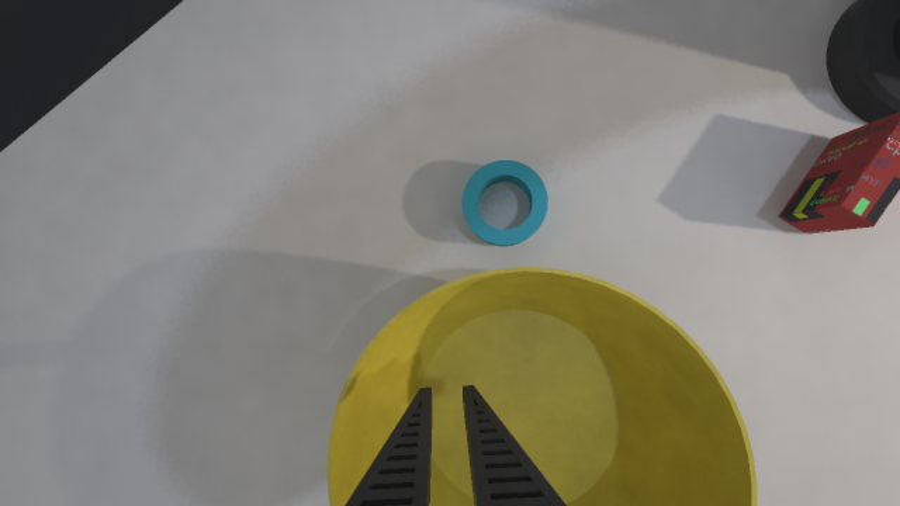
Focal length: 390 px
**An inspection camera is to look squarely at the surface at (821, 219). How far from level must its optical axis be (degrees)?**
0

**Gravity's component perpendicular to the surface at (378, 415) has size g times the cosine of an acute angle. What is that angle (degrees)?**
71

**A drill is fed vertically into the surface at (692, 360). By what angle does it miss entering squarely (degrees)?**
85

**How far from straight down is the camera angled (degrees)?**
7

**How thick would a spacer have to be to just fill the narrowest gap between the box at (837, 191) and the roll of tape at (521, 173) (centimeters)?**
13

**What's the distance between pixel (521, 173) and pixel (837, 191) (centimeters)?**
15

